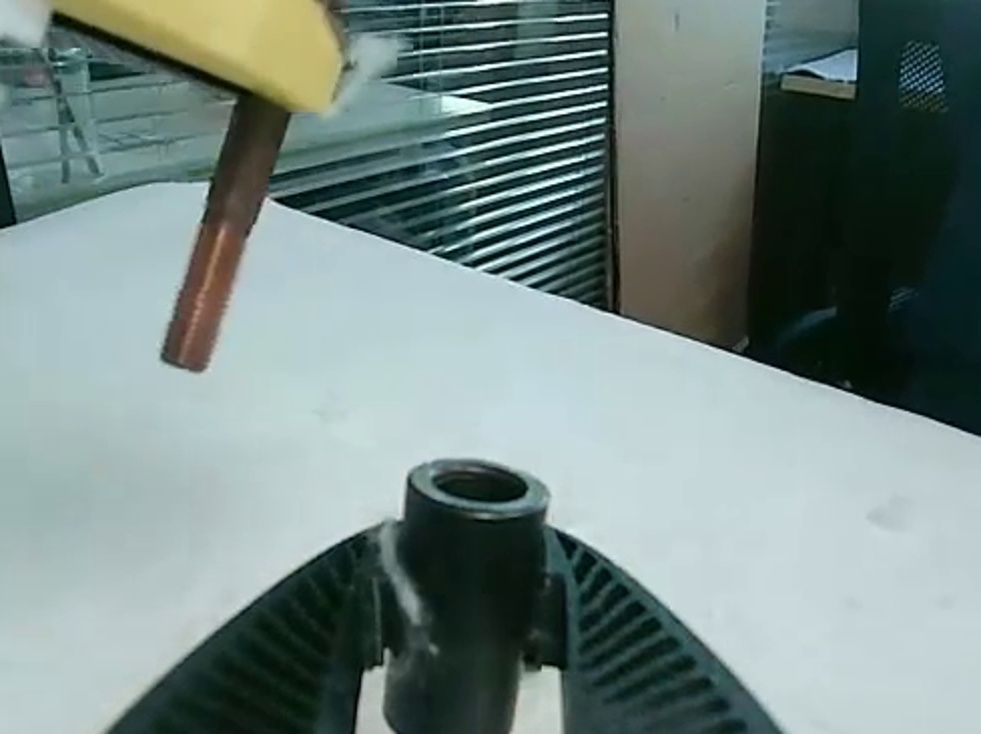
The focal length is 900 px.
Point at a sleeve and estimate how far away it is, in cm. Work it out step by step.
Position in the image: (468, 584)
Edge pixels: (394, 604), (540, 608)
Span in the image = sqrt((540 - 394)**2 + (608 - 604)**2) = 146 px
Physical span ~ 2.0 cm
Depth = focal length * physical span / span in the image = 900 * 2.0 / 146 = 12.3 cm
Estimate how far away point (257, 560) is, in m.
0.343
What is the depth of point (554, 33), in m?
1.129
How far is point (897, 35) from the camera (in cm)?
55.8
